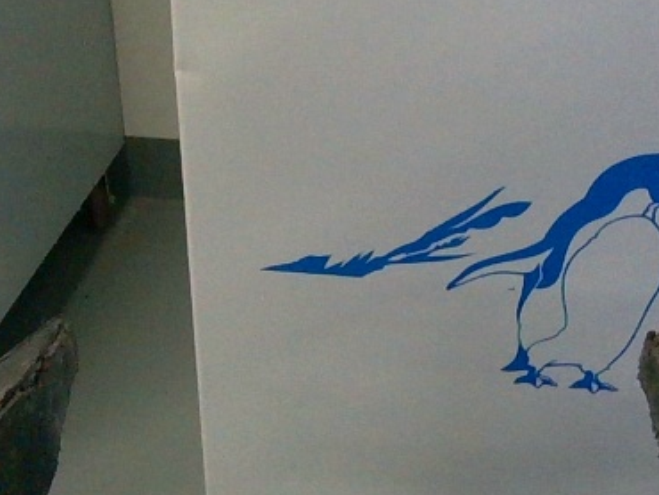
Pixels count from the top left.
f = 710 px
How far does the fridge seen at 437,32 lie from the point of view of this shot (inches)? It's 10.4in away.
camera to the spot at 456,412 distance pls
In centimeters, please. It's 38.0cm away.
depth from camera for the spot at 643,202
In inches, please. The depth is 11.7in.
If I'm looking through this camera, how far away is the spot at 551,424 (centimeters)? Estimated at 38.0cm.
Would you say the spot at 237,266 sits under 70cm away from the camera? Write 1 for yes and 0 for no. 1
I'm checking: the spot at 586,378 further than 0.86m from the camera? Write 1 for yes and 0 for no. 0
